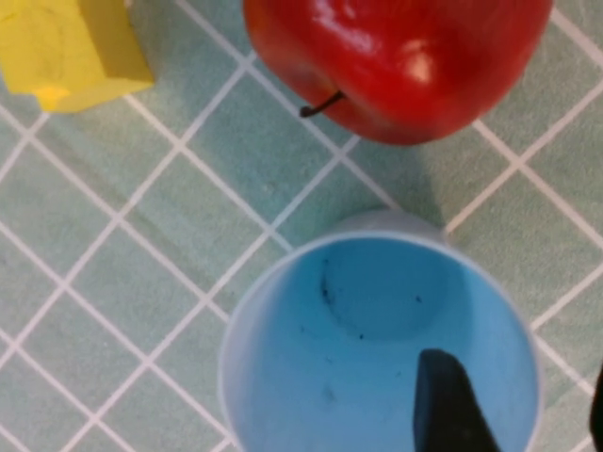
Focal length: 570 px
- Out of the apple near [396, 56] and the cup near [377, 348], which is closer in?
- the apple
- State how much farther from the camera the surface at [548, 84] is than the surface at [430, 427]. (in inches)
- 5.2 in
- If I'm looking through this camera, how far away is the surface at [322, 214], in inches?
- 9.3 in
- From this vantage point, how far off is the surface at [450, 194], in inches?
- 9.0 in
